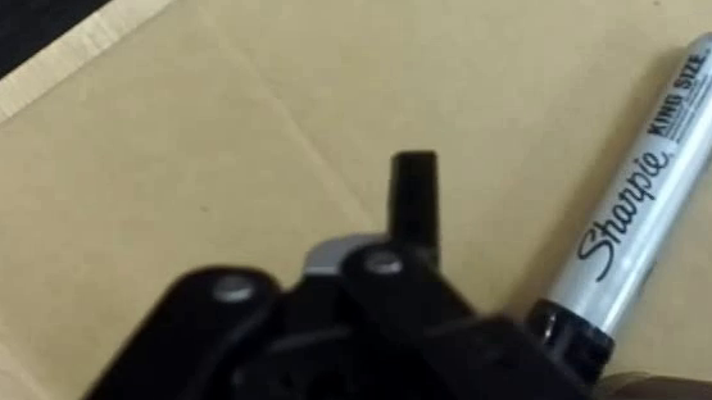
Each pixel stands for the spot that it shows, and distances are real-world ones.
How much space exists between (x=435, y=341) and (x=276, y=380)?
2.5cm

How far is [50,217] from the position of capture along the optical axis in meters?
0.223

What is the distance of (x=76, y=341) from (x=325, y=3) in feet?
0.326

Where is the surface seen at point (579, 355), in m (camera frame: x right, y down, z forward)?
(0.056, 0.039, 0.236)

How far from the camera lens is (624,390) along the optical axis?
233 millimetres

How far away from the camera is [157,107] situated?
0.228 m

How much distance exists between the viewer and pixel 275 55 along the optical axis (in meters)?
0.234

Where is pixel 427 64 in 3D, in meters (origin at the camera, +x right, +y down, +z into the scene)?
(0.019, -0.036, 0.244)

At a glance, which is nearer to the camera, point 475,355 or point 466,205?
point 475,355

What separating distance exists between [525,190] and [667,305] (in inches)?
2.13

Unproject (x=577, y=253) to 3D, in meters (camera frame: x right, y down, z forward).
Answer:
(0.059, 0.014, 0.246)

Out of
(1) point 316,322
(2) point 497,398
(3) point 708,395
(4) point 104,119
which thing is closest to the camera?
(2) point 497,398

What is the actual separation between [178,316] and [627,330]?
0.576ft

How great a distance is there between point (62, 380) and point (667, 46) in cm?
18.1

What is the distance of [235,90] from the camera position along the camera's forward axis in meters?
0.232

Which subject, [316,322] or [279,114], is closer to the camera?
[316,322]

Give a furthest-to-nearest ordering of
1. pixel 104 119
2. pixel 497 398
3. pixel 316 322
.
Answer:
pixel 104 119, pixel 316 322, pixel 497 398

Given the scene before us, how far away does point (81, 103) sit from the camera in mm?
223

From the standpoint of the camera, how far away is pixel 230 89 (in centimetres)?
23.2

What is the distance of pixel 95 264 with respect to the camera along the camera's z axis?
22.6cm

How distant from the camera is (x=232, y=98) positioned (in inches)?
9.14

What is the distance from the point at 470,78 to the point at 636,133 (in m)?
0.051

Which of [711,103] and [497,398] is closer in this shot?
[497,398]
